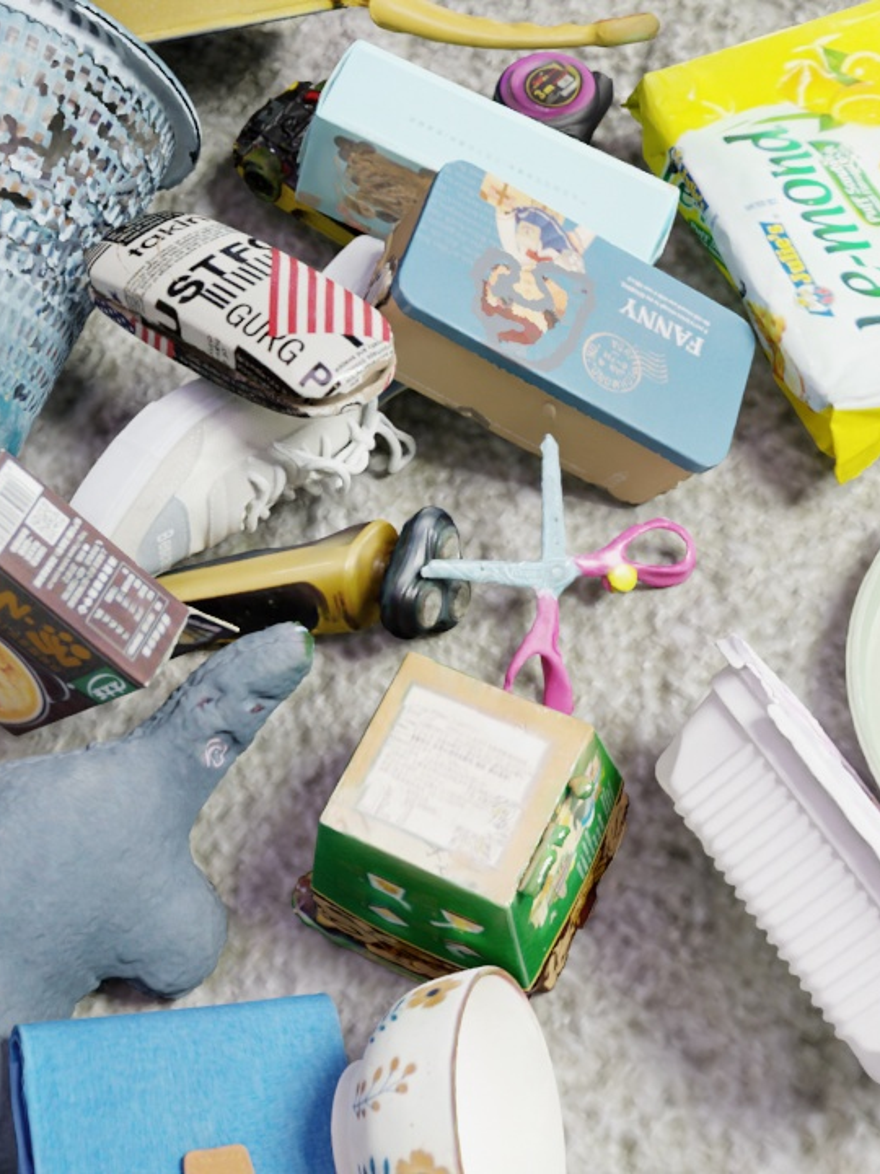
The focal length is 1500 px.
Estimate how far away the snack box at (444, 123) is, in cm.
72.1
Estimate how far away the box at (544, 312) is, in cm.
67.5
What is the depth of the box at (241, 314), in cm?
65.1
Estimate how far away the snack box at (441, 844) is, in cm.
59.4
